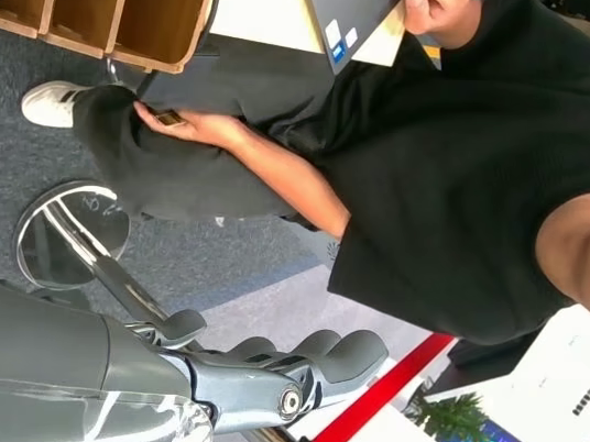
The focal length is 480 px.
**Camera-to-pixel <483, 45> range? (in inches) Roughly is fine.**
28 inches.

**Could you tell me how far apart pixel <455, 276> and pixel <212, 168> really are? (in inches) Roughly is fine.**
15 inches.

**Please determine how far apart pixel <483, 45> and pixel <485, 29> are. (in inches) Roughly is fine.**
1 inch.

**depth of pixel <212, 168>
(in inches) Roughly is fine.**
27 inches.

